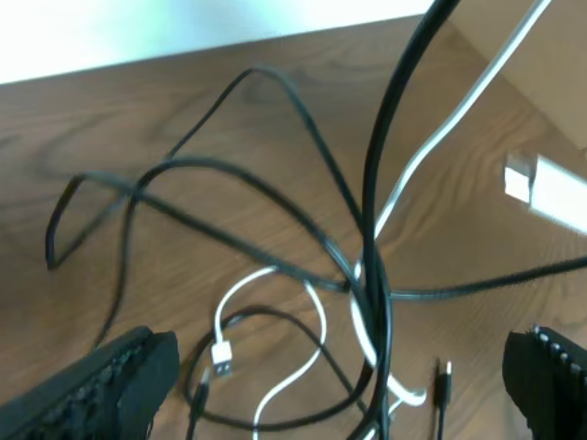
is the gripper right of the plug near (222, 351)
yes

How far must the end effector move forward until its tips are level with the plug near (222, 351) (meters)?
0.192 meters

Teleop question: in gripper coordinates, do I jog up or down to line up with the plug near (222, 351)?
down

